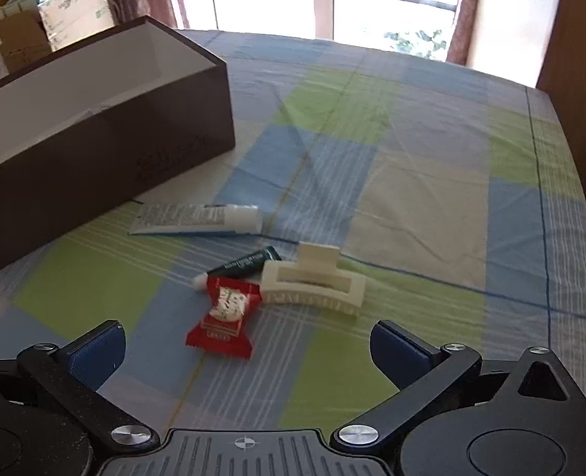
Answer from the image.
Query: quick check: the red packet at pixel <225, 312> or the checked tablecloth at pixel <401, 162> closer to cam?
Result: Looks like the red packet.
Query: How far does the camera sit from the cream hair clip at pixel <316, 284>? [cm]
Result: It's 32.6 cm away.
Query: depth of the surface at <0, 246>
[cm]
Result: 32.8 cm or so.
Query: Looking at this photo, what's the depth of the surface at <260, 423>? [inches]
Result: That's 10.5 in.
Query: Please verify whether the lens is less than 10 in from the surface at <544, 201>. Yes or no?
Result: no
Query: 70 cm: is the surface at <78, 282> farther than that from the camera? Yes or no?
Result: no
